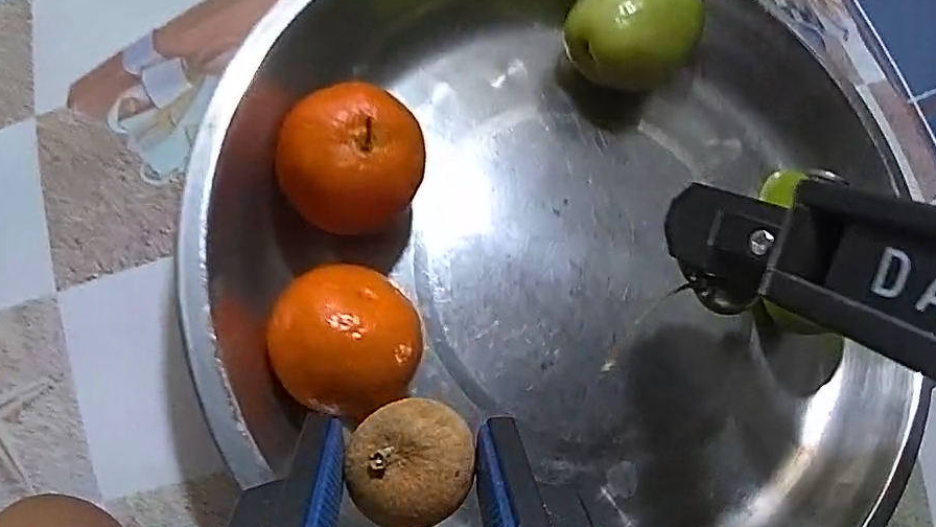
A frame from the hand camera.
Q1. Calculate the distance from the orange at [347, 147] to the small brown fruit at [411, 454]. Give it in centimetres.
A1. 7.8cm

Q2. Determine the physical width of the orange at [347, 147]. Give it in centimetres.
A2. Best guess: 3.8cm.

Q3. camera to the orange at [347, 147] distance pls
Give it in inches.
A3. 6.1in or so.

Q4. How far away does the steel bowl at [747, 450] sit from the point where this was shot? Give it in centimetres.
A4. I'd say 17.7cm.

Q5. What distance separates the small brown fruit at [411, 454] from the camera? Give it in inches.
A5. The small brown fruit at [411, 454] sits about 4.4in away.

